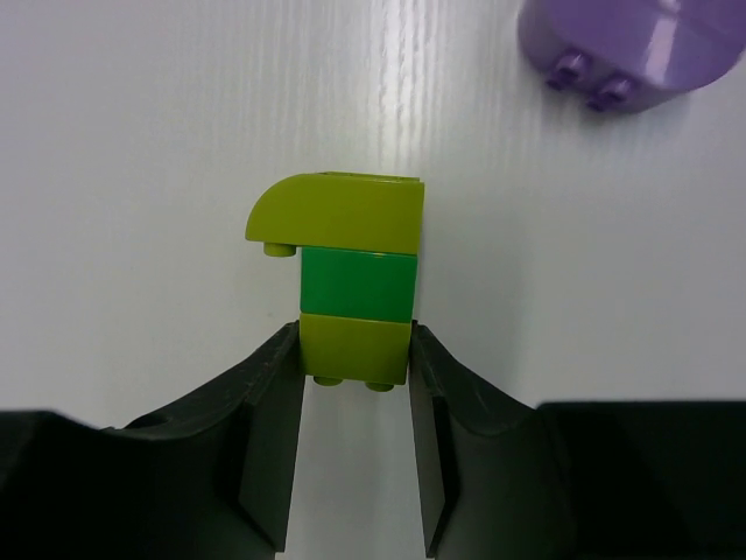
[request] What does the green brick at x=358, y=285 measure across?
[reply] 0.7 in.
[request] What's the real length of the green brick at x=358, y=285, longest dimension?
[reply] 1.2 in.
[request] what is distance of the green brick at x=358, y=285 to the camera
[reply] 4.9 in.
